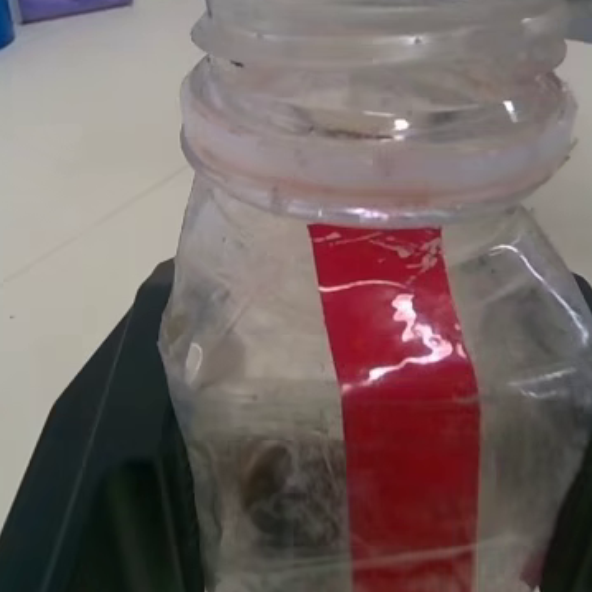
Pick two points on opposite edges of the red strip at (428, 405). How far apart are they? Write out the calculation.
True size ≈ 1.2 cm
Edges: (341, 416), (477, 400)
Size in the image = √((477 - 341)² + (416 - 400)²) = 137 px
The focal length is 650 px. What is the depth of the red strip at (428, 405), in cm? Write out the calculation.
Depth = focal length × true size / size in the image = 650 × 1.2 / 137 = 5.7 cm
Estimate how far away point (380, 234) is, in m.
0.065
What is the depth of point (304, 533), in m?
0.062
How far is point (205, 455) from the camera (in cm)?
6.1
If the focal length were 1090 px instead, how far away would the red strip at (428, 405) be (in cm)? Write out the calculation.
Depth = focal length × true size / size in the image = 1090 × 1.2 / 137 = 9.5 cm
